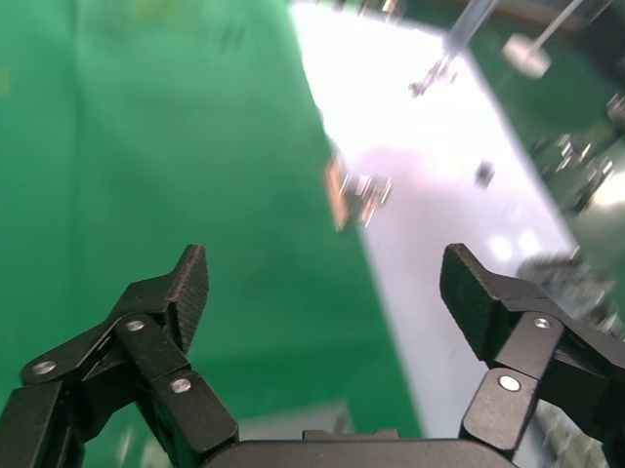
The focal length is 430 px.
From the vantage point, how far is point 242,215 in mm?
318

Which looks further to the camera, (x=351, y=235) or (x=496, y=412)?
(x=351, y=235)

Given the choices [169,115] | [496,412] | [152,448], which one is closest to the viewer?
[496,412]

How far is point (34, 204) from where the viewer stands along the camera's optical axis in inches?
10.33

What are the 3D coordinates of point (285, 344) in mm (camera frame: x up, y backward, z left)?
(-74, -282, 18)

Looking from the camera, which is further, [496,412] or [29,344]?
[29,344]

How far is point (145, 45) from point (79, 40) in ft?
0.17

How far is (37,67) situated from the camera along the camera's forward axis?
311 mm

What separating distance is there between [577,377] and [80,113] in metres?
0.33

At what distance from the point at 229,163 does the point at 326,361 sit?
0.17m

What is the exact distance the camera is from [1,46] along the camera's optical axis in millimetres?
308

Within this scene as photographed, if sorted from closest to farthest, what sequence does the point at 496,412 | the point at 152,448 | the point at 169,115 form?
1. the point at 496,412
2. the point at 152,448
3. the point at 169,115

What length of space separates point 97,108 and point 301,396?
254mm

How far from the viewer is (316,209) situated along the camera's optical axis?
348 millimetres

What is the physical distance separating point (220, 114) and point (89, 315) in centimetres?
19.4

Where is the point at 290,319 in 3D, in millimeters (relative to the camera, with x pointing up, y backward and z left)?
(-59, -292, 15)

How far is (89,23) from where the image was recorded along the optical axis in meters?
0.35

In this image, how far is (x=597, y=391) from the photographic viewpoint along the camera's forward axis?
0.311ft

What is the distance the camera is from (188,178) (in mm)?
315

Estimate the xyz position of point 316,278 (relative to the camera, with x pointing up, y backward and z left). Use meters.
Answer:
(-0.033, -0.316, -0.003)

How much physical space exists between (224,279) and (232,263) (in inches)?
0.55

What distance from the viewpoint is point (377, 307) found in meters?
0.33

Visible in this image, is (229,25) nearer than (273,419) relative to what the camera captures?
No
